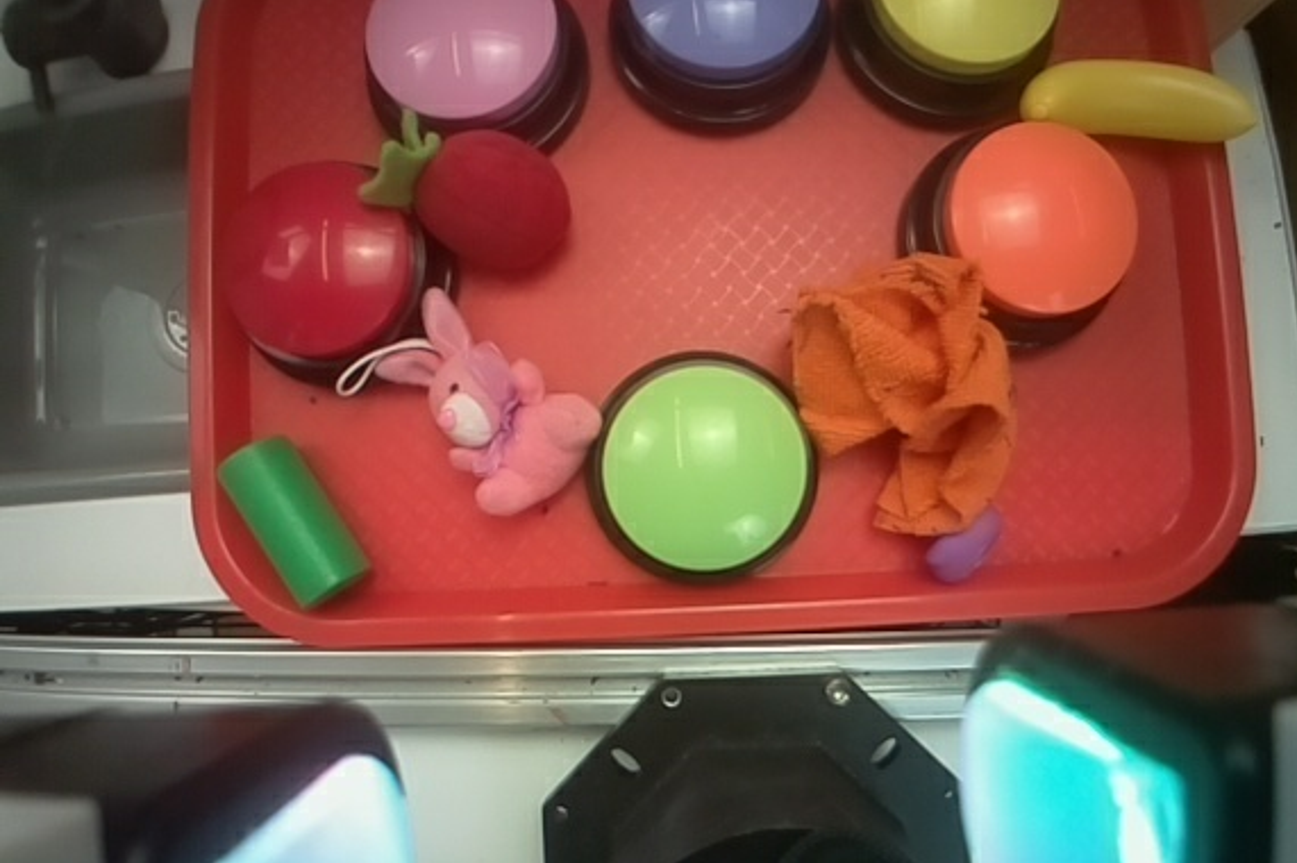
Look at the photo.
So how far away from us is the green button at <703, 462> in this picture?
(1) 7.0 inches
(2) 10.2 inches
Answer:
2
Does the green button at <703, 462> measure wider than 1.6 inches across?
(1) Yes
(2) No
Answer:
1
What distance separates the green button at <703, 462> from the red tray at <680, 216>?
(1) 4.0 inches
(2) 2.7 inches
Answer:
1
Taking depth into account, what's the distance between the orange button at <1043, 216> and the orange cloth at <907, 384>?
(1) 5.8 inches
(2) 3.2 inches
Answer:
2
